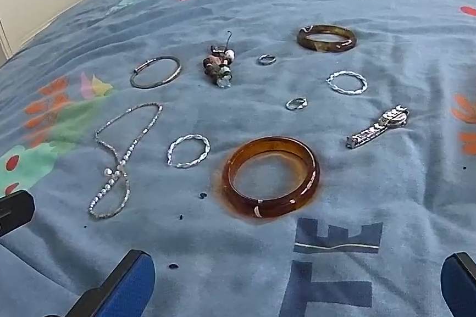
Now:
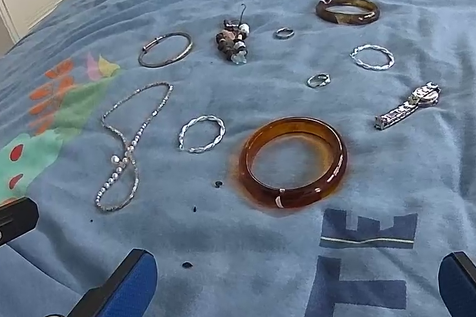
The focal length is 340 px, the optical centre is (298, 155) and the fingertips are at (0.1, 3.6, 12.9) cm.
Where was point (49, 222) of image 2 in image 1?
[45, 226]
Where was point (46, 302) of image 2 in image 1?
[43, 303]
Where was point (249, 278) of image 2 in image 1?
[229, 279]
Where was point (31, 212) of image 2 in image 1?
[28, 205]
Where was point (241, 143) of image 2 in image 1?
[224, 159]
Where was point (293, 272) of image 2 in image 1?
[270, 274]
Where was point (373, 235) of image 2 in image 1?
[342, 242]
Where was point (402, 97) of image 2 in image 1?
[373, 118]
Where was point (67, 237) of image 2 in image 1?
[62, 240]
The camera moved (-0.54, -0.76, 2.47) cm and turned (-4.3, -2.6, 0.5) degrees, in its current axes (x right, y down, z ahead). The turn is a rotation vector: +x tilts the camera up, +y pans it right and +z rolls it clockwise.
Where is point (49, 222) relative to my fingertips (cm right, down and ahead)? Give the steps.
Same point in image 1: (45, 226)
Lens distortion: too large to triangulate
Depth: about 21.7 cm
Right of the camera: about -20.1 cm
Down from the camera: about 5.4 cm
From the fingertips = (right, down, depth) - fingertips = (-20.1, 5.4, 21.7) - (0.1, 3.6, 12.9) = (-20.2, 1.8, 8.8) cm
Between the fingers? no
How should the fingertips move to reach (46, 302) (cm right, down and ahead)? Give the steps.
Same point in image 1: (43, 303)
Lens distortion: significant, but it mostly cancels in the depth
Corrected for the turn = (43, 303) rotated by (4.3, 2.6, -0.5) degrees = (74, 271)
Disparity in y = 271 - 302 = -31 px
Pixels from centre = 271 - 155 = 116 px
Depth = (focal length * move down - pixels from centre * move ahead) / disparity = (340 * (-0.76) - 116 * 2.47) / (-31) = (-258.4 - 286.52) / (-31) = -544.92 / (-31) = 17.6 cm
Right of the camera: about -18.0 cm
Down from the camera: about 10.5 cm
From the fingertips = (right, down, depth) - fingertips = (-18.0, 10.5, 17.6) - (0.1, 3.6, 12.9) = (-18.1, 6.9, 4.7) cm
Between the fingers? no
